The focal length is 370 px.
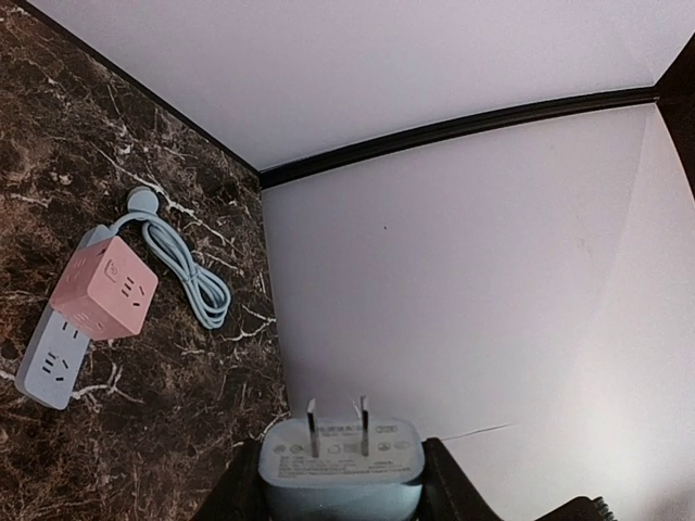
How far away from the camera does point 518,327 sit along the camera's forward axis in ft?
2.10

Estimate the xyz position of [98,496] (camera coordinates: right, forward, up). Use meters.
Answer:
(-0.216, 0.241, -0.211)

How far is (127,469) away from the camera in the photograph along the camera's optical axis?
0.938 ft

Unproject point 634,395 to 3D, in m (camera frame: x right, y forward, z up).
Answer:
(0.587, 0.542, -0.264)

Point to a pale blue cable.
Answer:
(189, 276)

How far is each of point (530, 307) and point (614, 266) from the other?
0.655 feet

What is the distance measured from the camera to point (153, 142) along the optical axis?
440 millimetres

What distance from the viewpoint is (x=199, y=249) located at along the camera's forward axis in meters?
0.51

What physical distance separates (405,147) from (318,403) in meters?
0.56

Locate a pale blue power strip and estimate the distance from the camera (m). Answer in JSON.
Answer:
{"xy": [41, 376], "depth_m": 0.211}

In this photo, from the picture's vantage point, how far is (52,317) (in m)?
0.23

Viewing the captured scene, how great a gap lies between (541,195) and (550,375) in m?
0.35

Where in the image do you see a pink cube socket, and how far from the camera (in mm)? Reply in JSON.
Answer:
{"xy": [105, 288], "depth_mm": 236}

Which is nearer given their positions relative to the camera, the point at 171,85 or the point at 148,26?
the point at 148,26

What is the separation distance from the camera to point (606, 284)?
596 mm

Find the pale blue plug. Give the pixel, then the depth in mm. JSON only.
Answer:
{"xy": [342, 461], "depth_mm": 83}

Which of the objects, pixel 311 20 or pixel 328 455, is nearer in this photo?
pixel 328 455

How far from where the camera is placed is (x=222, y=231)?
0.57m

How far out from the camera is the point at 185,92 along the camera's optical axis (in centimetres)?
49.3

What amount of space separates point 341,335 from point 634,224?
2.146 feet

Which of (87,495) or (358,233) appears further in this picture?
(358,233)
